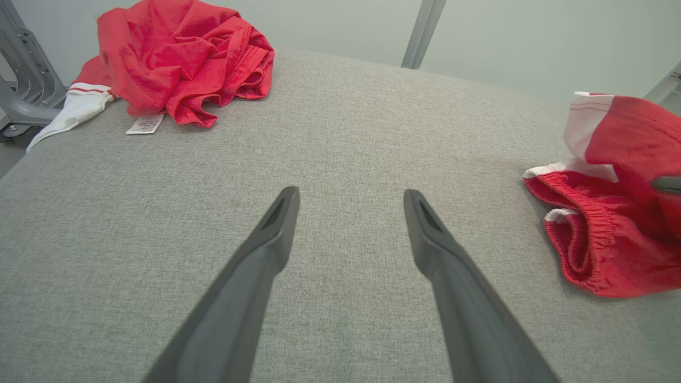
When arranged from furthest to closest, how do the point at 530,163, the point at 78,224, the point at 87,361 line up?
the point at 530,163, the point at 78,224, the point at 87,361

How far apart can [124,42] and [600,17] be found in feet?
3.47

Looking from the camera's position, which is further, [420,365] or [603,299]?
[603,299]

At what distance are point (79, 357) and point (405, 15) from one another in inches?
30.66

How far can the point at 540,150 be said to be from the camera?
0.32 meters

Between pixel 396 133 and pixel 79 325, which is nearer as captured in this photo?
pixel 79 325

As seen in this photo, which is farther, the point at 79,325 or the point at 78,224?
the point at 78,224

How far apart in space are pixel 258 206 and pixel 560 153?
0.37 metres

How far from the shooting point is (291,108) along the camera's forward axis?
0.946 ft

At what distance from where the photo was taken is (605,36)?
0.70m

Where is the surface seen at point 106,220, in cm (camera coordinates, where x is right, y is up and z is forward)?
(-16.7, -2.7, 18.0)

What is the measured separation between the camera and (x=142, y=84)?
0.22 metres

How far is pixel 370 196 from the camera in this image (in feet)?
0.75

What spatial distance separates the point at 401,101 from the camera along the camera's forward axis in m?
0.34

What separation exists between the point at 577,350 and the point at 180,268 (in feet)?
0.97

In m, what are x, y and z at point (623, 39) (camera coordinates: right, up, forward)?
(0.842, 0.428, 0.709)

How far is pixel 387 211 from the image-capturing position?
22.2cm

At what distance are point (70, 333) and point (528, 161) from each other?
42.2cm

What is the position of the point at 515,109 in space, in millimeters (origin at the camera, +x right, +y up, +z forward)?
(268, 113, 390)

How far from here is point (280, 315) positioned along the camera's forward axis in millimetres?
165

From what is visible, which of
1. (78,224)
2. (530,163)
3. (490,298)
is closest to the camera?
(490,298)

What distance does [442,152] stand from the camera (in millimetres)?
281

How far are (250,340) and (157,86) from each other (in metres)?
0.26
